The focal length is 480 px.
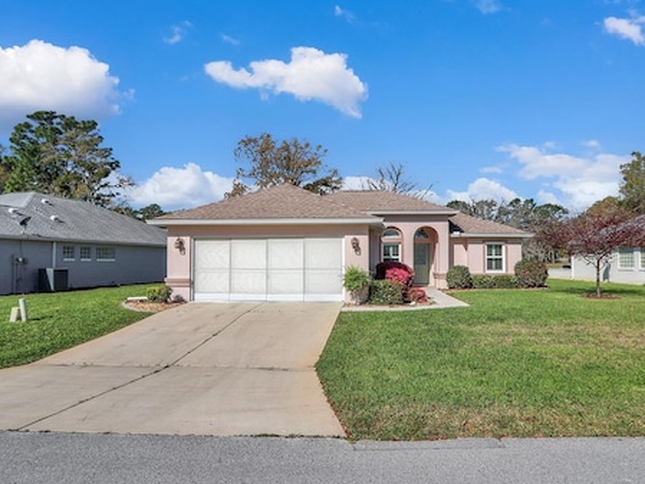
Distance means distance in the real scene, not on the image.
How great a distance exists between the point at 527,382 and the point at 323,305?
31.0 ft

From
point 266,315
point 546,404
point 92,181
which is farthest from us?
point 92,181

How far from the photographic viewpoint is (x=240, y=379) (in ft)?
23.6

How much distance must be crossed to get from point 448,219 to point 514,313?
36.9ft

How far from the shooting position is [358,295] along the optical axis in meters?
15.5

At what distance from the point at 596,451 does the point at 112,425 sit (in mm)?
4682

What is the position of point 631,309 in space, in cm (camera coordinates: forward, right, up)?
(1314, 883, -193)

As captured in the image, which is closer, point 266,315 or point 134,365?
point 134,365

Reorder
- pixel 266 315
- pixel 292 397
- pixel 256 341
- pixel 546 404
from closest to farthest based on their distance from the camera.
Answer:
1. pixel 546 404
2. pixel 292 397
3. pixel 256 341
4. pixel 266 315

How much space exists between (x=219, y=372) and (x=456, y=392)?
381 centimetres

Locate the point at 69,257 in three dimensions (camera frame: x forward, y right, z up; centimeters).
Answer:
(2436, -1207, -78)

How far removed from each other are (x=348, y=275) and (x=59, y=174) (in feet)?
143

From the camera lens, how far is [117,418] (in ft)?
17.8

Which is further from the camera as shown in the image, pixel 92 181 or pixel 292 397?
pixel 92 181

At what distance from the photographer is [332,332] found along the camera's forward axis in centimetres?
1064

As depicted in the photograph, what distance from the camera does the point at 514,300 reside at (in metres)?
15.7

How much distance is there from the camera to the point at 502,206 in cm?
6130

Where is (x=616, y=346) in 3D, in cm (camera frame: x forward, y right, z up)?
(817, 523, -186)

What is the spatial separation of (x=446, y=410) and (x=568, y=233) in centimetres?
1602

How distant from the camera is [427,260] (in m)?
24.2

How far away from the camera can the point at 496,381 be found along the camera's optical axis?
613cm

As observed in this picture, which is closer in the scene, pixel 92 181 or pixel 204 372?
pixel 204 372

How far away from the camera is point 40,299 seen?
18223 millimetres
